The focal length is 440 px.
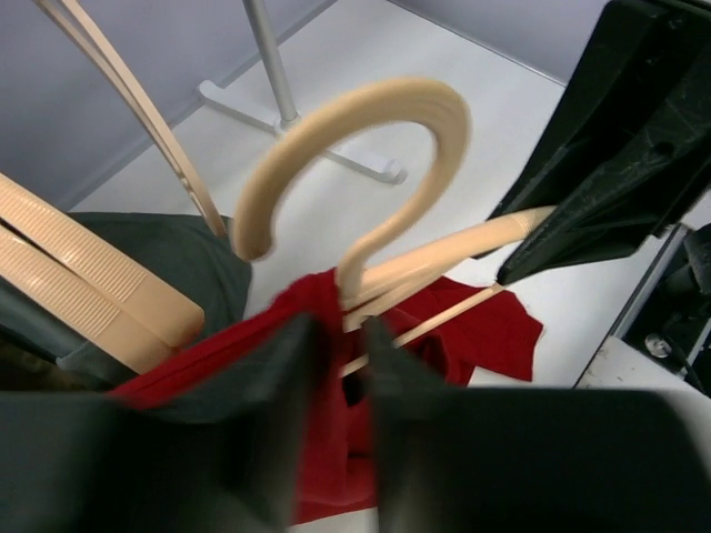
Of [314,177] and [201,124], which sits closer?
[314,177]

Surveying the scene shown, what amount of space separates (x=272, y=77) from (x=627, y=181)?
1.651ft

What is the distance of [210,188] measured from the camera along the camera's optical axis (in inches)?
25.84

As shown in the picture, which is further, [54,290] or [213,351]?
[54,290]

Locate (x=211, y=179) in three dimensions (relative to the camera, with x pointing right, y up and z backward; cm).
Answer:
(-21.4, 14.5, -66.6)

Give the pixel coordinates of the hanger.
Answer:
(367, 122)

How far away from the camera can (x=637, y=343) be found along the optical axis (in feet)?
1.718

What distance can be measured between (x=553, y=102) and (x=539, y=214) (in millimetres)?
617

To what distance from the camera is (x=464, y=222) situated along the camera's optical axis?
24.04 inches

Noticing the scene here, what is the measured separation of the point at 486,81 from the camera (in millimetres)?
727

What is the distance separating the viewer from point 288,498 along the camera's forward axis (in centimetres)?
10.7

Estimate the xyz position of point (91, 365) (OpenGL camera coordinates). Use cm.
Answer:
(-13.6, -4.8, -22.6)

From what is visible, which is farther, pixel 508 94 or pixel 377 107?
pixel 508 94

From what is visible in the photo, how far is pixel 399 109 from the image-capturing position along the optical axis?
0.091m

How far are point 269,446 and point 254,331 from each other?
5.8cm

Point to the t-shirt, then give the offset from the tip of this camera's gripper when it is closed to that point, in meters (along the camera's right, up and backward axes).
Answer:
(467, 328), offset (0.145, -0.049, -0.373)

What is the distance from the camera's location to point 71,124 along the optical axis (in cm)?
61.0

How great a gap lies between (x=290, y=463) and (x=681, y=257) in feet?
2.087

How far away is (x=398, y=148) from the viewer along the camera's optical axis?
672 mm
